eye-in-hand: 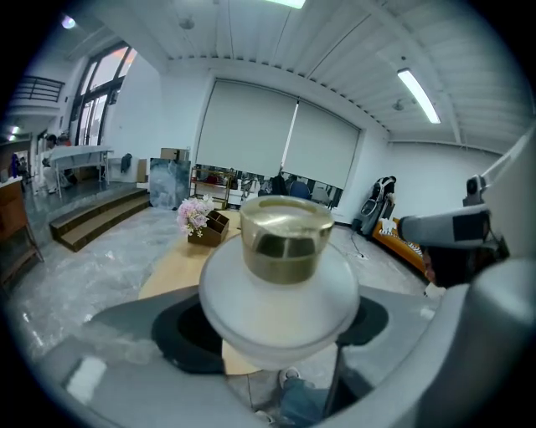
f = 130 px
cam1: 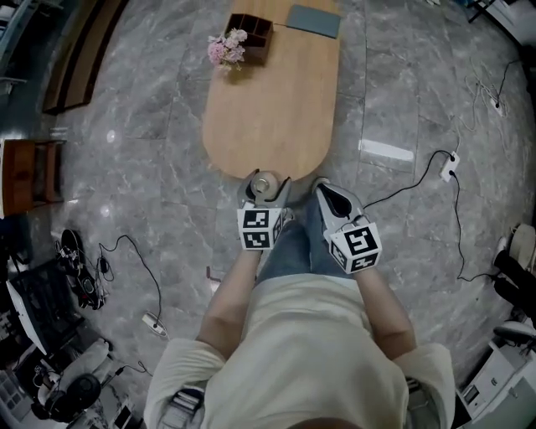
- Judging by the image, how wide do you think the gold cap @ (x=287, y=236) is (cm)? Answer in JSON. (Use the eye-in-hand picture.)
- {"value_cm": 4.8}
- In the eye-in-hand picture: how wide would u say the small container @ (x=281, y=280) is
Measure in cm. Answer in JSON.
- {"value_cm": 4.5}
